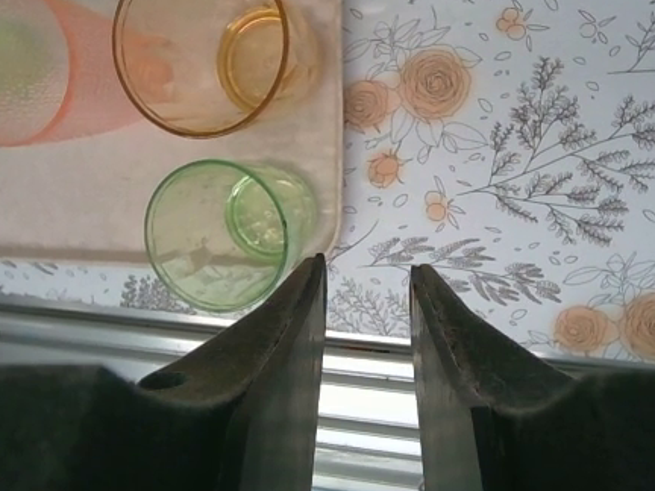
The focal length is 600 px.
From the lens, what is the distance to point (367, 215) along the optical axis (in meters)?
0.347

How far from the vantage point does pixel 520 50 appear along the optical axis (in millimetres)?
307

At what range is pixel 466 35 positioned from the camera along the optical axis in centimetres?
31.3

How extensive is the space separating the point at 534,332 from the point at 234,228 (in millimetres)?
186

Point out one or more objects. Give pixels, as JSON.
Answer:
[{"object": "green glass", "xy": [228, 232]}]

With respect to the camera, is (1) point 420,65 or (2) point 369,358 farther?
(2) point 369,358

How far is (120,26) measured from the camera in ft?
0.872

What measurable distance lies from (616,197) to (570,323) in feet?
0.244

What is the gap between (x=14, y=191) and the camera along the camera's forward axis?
407mm

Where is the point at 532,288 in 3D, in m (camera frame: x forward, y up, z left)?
(0.330, -0.024, -0.116)

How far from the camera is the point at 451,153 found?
32.8 cm

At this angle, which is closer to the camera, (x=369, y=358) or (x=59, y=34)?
(x=59, y=34)

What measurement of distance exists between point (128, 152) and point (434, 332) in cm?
32.2

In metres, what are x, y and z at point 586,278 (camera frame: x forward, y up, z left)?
(0.321, -0.018, -0.143)

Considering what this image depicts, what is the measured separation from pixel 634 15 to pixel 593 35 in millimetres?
22

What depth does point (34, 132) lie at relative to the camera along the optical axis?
27.8 cm

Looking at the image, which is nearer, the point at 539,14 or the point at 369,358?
the point at 539,14

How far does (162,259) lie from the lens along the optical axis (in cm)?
30.3
